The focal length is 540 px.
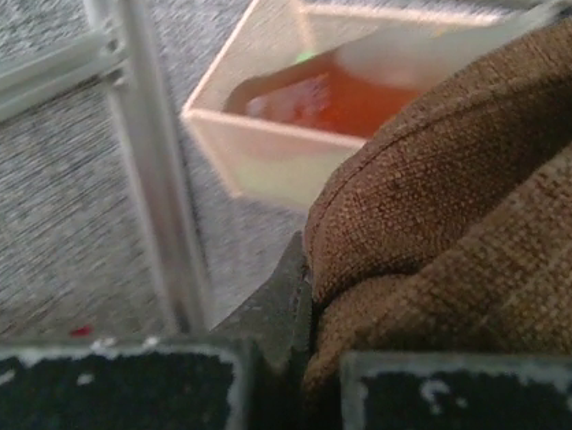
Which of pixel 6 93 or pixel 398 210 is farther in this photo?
pixel 6 93

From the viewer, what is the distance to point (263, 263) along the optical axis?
2.094 ft

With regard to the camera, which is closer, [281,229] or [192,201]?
[281,229]

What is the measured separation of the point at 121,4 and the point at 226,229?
26.9 cm

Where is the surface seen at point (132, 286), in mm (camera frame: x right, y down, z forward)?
(-172, 80, 625)

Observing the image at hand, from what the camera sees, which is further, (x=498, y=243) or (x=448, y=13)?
(x=448, y=13)

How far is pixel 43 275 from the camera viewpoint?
520mm

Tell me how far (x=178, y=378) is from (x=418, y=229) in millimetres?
59

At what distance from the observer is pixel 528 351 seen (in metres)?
0.063

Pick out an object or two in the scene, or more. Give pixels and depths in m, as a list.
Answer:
- brown cloth [549,207]: 0.066 m

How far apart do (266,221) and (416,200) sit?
0.523 m

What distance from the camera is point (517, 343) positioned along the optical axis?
2.46 inches

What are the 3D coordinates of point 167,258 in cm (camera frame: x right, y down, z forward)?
(-14.0, 5.0, 65.7)

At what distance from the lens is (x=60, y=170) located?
1.666ft

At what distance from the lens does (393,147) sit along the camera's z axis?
0.286 ft

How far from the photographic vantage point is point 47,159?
0.492 metres

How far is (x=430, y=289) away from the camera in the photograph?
0.065m

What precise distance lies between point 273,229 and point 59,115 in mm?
245
